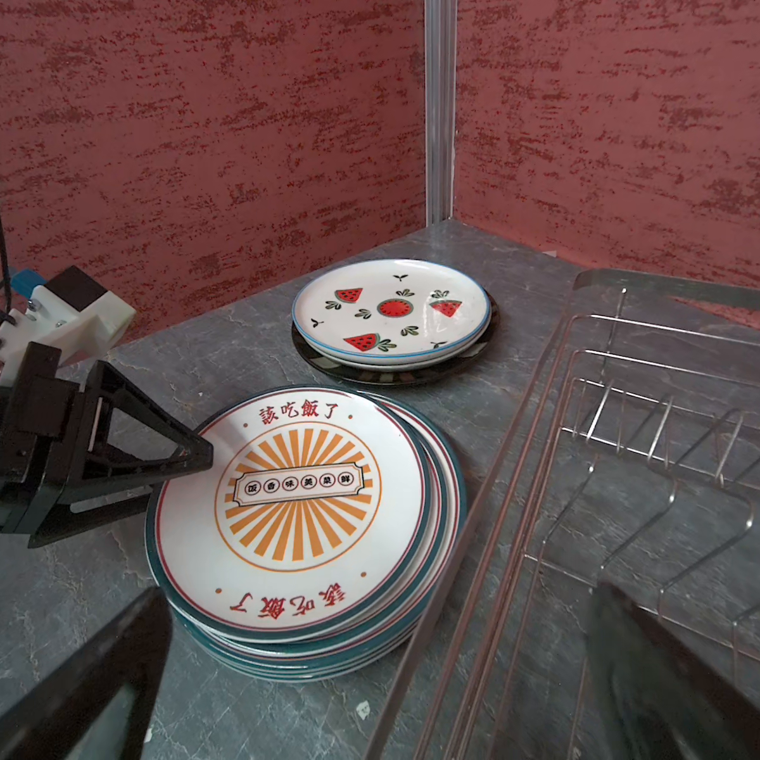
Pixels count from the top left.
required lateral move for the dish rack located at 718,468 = right
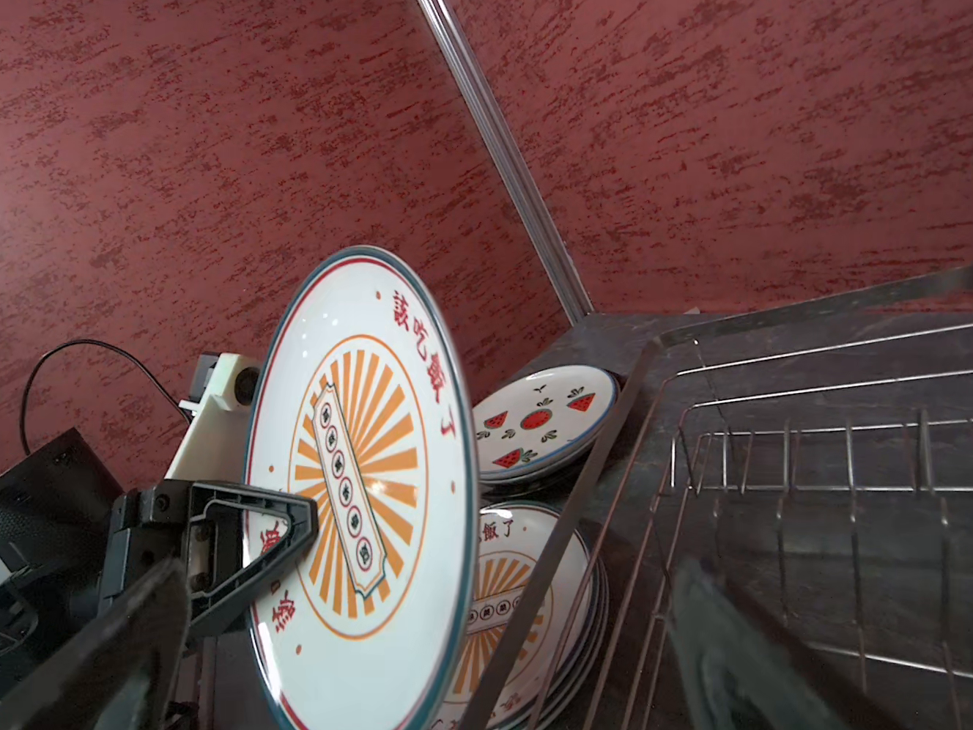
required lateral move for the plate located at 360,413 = left
